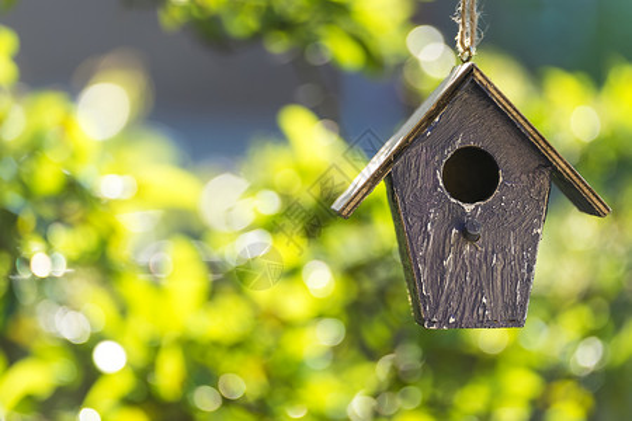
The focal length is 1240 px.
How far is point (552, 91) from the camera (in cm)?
118.4
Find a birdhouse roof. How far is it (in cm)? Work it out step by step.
Location: (430, 117)
Edges: (388, 142), (576, 170)
Size in pixels = sqrt((576 - 388)**2 + (170 - 142)**2) = 190 px
Physical size ~ 11.0 cm
Depth = focal length * physical size / size in pixels = 1240 * 11.0 / 190 = 71.8 cm
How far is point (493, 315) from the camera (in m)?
0.747
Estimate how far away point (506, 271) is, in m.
0.752
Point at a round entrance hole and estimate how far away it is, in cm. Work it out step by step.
Location: (471, 174)
Edges: (452, 153), (489, 197)
Size in pixels = sqrt((489 - 452)**2 + (197 - 153)**2) = 57 px
Physical size ~ 3.7 cm
Depth = focal length * physical size / size in pixels = 1240 * 3.7 / 57 = 80.5 cm
